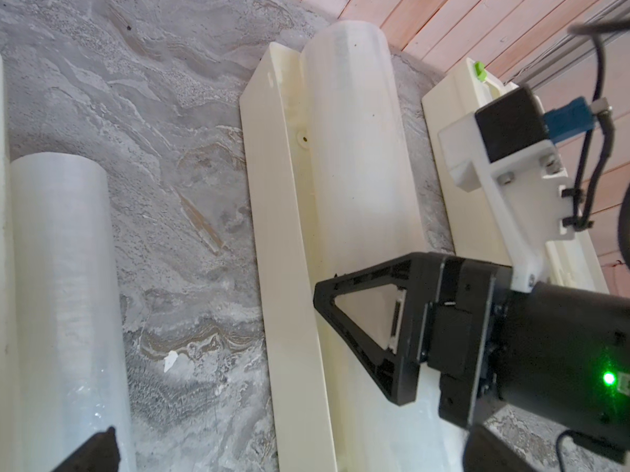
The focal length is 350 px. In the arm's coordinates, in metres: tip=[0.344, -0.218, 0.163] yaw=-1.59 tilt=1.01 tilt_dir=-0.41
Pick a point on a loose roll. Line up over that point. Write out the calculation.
Loose roll: at (67, 273)
Going straight down, the gripper lands at: (158, 429)
Offset right in the picture: about -0.063 m
Offset up in the picture: about 0.066 m
Picture right, in the arm's axes = (cos(yaw), sin(yaw)) = (cos(-1.59), sin(-1.59)) = (-0.019, -1.000)
Picture up, in the arm's axes = (-sin(yaw), cos(yaw)) = (1.000, -0.019)
Move = offset right * picture right + offset up * picture up = -0.063 * (-0.019, -1.000) + 0.066 * (1.000, -0.019) = (0.067, 0.062) m
Target = tip + move = (0.344, -0.218) + (0.067, 0.062) = (0.411, -0.156) m
Length of the move = sqrt(0.067^2 + 0.062^2) = 0.091 m
Lined up already (within 0.02 m)? 0.091 >= 0.02, so no
